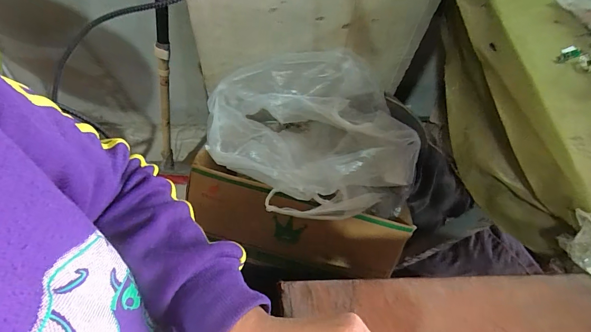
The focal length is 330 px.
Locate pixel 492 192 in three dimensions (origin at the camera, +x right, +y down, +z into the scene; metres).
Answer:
(0.301, 0.041, 0.502)

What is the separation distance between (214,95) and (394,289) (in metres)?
0.528

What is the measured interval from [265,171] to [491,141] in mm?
361

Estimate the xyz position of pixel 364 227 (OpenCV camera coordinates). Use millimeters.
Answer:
(127, 113, 601)

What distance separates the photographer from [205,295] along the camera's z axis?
0.754 feet

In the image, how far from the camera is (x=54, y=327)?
0.522ft

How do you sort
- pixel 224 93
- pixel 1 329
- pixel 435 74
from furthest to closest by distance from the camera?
pixel 435 74, pixel 224 93, pixel 1 329

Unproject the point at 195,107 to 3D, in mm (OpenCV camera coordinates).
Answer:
(-349, -205, 1146)

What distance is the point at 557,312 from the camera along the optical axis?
0.322m

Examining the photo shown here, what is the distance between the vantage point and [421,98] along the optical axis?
1241 millimetres

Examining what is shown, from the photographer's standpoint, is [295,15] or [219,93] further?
[219,93]

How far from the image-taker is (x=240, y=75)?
2.207 ft

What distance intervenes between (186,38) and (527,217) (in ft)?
2.745

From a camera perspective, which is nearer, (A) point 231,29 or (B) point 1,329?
(B) point 1,329

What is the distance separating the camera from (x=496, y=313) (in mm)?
316

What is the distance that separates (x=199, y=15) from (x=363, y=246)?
0.512 meters

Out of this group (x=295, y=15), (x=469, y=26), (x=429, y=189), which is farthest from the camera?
(x=429, y=189)

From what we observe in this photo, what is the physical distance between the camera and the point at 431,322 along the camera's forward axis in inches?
12.07

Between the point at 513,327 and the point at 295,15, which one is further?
the point at 295,15

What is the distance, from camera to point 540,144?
0.396m

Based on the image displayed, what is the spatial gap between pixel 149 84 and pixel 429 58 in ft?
3.092

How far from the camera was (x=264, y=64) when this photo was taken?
2.193 feet

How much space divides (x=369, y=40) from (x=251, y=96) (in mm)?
270
